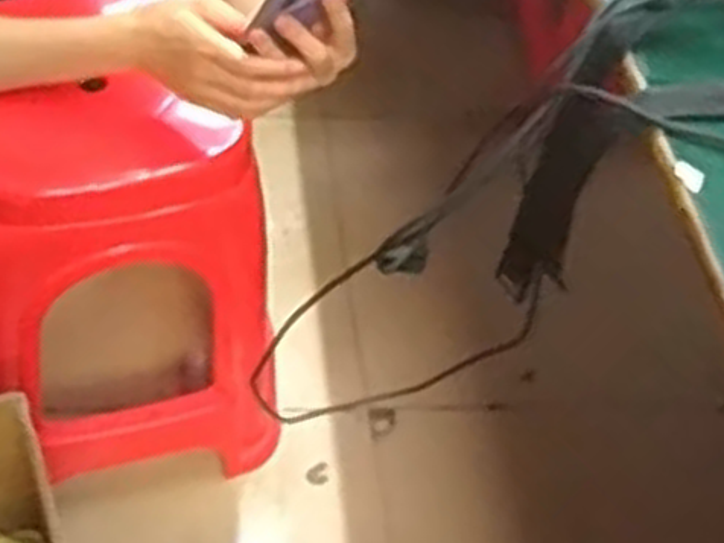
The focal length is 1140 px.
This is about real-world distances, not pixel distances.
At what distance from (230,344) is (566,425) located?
1.645 feet

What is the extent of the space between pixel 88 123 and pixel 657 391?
0.783 meters

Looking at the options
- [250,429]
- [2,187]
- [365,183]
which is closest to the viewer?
[2,187]

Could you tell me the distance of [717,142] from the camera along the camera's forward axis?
64.7cm

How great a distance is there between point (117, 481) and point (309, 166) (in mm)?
619

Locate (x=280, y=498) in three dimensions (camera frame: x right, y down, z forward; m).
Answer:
(-0.096, 0.263, 1.338)

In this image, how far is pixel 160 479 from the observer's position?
1.293 metres

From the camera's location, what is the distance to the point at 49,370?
1.446 meters

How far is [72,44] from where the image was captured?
3.195 ft

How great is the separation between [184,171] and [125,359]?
520 mm

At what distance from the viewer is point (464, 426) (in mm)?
1467

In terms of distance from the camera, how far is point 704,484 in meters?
1.368

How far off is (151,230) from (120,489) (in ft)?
1.240

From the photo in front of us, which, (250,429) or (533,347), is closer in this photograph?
(250,429)

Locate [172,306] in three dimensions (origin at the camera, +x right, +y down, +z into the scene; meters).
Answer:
(-0.246, 0.046, 1.468)

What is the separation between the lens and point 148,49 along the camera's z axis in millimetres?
952

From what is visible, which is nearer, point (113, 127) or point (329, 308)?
point (113, 127)

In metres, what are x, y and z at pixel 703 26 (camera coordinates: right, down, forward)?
(0.201, -0.146, 0.701)

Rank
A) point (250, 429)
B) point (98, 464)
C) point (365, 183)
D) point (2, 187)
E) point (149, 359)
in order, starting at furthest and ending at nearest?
point (365, 183)
point (149, 359)
point (250, 429)
point (98, 464)
point (2, 187)

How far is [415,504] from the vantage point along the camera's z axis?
137.6 centimetres

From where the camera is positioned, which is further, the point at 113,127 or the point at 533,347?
the point at 533,347

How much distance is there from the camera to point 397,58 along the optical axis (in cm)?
182.9

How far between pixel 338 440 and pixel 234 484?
0.146 m
